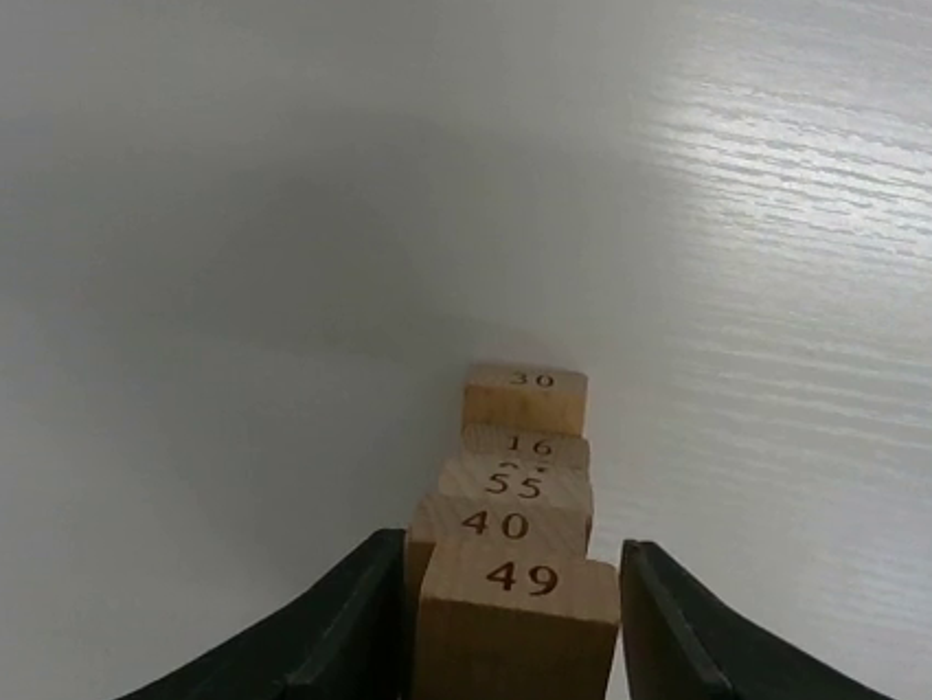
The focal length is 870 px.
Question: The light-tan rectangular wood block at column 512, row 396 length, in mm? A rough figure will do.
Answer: 24

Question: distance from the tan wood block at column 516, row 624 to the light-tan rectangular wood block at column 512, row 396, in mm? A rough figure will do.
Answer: 76

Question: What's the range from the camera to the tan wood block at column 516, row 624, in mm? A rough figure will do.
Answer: 101

